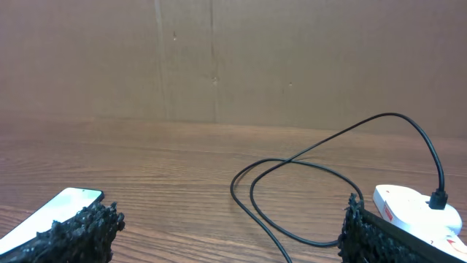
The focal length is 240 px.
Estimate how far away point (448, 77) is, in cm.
51.3
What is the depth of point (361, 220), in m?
0.084
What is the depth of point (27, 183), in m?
0.425
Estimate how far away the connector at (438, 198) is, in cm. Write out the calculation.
Physical size ≈ 2.2 cm
Endpoints: (435, 209), (441, 191)
Apparent size = √((441 - 435)² + (209 - 191)²) = 19 px
Distance = focal length · physical size / apparent size = 240 · 2.2 / 19 = 27.8 cm
